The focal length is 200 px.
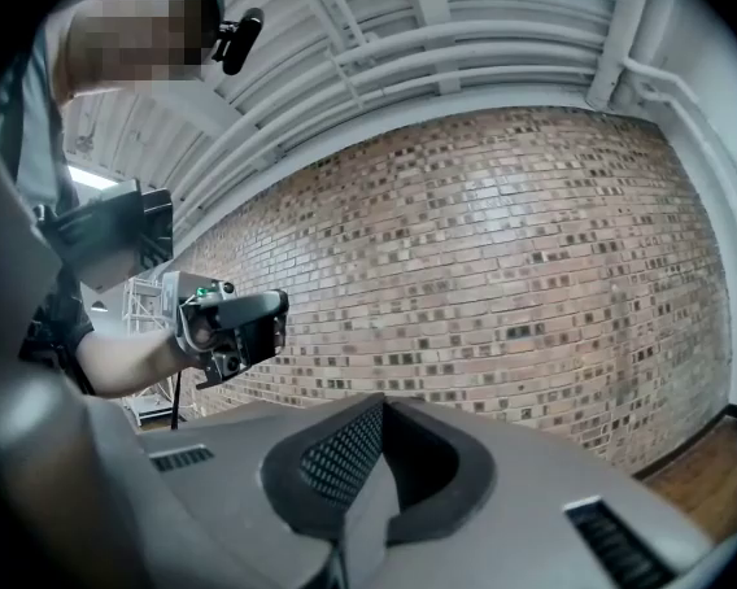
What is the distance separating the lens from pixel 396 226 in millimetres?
945

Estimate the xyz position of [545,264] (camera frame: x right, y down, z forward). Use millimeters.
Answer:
(756, -133, 645)

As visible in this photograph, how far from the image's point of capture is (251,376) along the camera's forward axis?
124.2 cm

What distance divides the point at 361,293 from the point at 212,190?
6.613 feet

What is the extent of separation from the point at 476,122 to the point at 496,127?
0.12 m

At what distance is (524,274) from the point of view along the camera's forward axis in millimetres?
680

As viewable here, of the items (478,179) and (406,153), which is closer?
(478,179)

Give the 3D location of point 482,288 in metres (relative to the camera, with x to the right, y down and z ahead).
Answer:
(0.481, -0.025, 0.749)

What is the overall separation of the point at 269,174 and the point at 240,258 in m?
0.79

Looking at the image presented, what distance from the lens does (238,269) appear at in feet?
4.78

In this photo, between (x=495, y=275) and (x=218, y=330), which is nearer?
(x=218, y=330)

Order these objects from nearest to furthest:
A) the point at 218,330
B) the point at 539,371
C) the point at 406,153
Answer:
the point at 218,330
the point at 539,371
the point at 406,153

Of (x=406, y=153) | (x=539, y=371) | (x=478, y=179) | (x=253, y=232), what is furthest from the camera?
(x=253, y=232)

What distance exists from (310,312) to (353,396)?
51.0cm

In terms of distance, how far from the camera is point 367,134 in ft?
3.63

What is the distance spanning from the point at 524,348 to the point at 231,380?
6.392 feet

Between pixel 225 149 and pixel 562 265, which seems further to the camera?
pixel 225 149

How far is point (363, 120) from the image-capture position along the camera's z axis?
1.16 m

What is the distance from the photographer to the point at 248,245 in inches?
56.71

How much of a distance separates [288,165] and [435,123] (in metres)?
1.16

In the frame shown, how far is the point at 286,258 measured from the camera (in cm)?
122.6

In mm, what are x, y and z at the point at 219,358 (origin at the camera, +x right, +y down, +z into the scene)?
(-182, 78, 203)

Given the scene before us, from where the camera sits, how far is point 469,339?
2.442 ft
